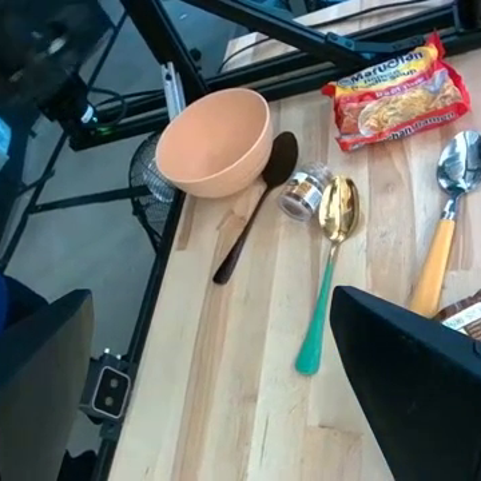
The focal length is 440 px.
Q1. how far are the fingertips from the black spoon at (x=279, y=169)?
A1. About 43.5 centimetres

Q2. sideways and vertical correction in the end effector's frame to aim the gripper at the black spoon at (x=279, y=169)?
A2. 10.7 centimetres to the right, 5.1 centimetres down

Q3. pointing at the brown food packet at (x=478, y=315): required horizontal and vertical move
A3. 20.4 centimetres to the right, 10.6 centimetres down

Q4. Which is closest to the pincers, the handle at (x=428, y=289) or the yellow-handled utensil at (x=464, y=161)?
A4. The handle

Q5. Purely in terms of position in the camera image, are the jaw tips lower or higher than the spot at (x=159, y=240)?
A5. Lower

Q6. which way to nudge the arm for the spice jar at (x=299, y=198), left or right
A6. Right

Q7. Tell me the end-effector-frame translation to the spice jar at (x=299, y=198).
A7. 11.1 centimetres to the right, 6.4 centimetres down, 33.6 centimetres forward

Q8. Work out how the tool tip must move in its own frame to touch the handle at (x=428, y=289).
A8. 19.6 centimetres to the right, 11.2 centimetres down, 22.8 centimetres forward

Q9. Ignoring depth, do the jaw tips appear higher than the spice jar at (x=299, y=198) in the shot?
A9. No

